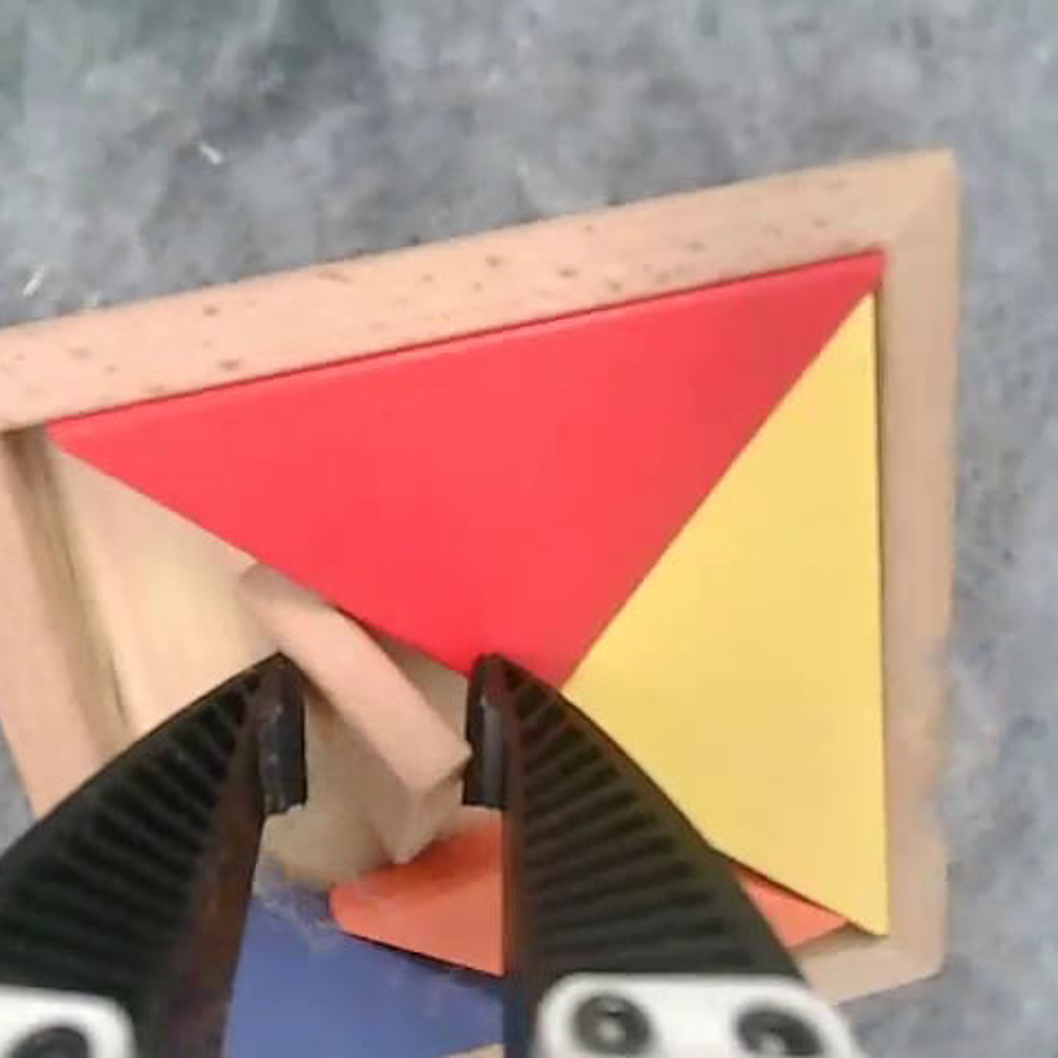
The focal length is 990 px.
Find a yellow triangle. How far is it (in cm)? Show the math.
Pixel: (735, 677)
Opposite edges: (614, 621), (878, 614)
Size in the image = sqrt((878 - 614)**2 + (621 - 614)**2) = 264 px
Physical size ~ 3.8 cm
Depth = focal length * physical size / size in the image = 990 * 3.8 / 264 = 14.2 cm
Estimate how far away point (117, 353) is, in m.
0.110
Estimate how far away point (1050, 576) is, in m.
0.144
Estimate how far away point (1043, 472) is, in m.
0.139
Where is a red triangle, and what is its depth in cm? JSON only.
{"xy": [479, 490], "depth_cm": 12.4}
